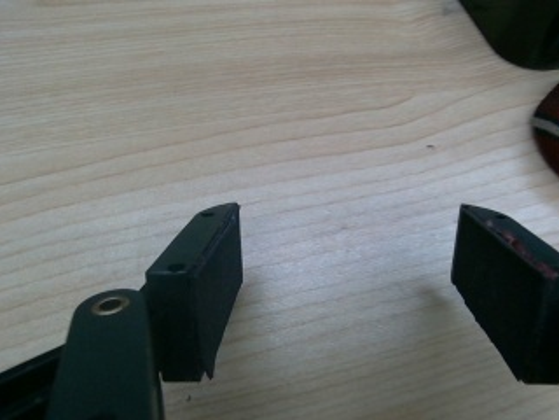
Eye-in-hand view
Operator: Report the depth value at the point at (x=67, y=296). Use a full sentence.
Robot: The camera sees the point at (x=67, y=296) at a depth of 11.2 centimetres.
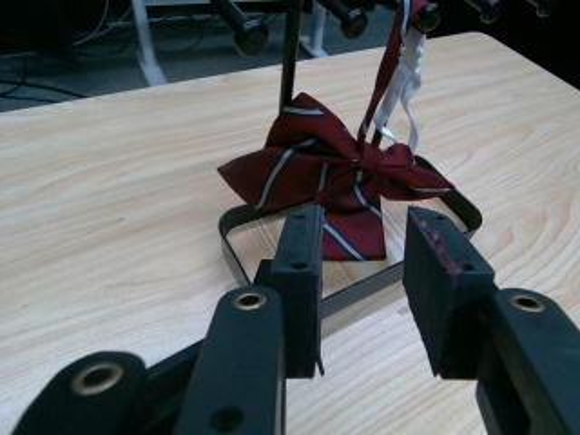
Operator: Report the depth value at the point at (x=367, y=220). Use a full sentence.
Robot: The camera sees the point at (x=367, y=220) at a depth of 29.9 centimetres.
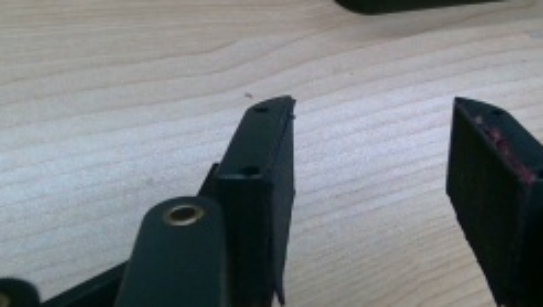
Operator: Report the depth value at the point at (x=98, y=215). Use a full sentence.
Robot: The camera sees the point at (x=98, y=215) at a depth of 15.3 centimetres.
